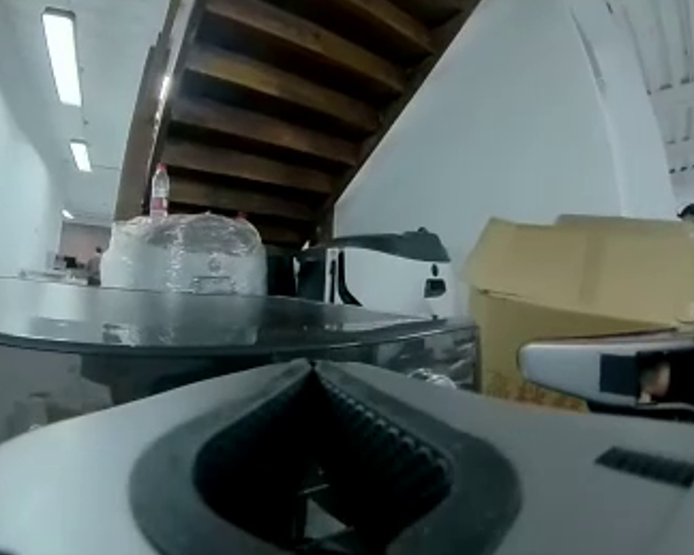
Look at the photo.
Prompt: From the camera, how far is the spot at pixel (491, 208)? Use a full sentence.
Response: The z-distance from the camera to the spot at pixel (491, 208) is 56.9 in.

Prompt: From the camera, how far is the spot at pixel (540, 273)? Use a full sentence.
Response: The z-distance from the camera to the spot at pixel (540, 273) is 28.5 in.

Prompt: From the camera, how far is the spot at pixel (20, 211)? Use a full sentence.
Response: The z-distance from the camera to the spot at pixel (20, 211) is 90.5 in.

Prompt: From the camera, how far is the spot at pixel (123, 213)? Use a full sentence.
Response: The z-distance from the camera to the spot at pixel (123, 213) is 57.7 in.

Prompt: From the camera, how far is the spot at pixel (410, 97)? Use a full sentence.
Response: The z-distance from the camera to the spot at pixel (410, 97) is 63.9 in.

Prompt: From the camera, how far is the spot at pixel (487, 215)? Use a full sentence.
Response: The z-distance from the camera to the spot at pixel (487, 215) is 57.6 in.

